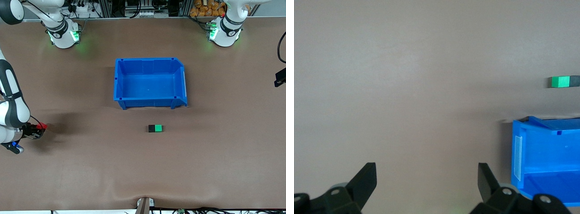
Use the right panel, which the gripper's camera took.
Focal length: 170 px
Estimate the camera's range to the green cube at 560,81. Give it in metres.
0.554 metres

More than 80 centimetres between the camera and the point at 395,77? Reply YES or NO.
NO

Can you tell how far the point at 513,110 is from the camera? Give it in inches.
23.7 inches

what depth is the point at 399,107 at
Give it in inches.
23.9 inches

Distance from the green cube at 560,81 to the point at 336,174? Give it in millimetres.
867 millimetres

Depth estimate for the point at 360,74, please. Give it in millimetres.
589 millimetres

